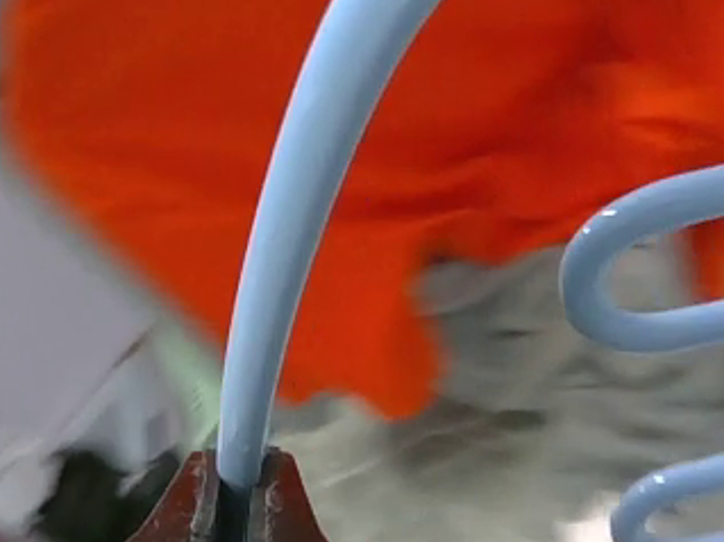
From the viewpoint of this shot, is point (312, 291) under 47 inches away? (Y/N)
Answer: Y
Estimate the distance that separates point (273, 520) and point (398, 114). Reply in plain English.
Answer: They're about 17.6 inches apart.
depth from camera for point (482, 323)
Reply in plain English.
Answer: It's roughly 22.2 inches from the lens.
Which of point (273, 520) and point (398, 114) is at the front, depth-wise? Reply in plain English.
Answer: Point (273, 520), I think.
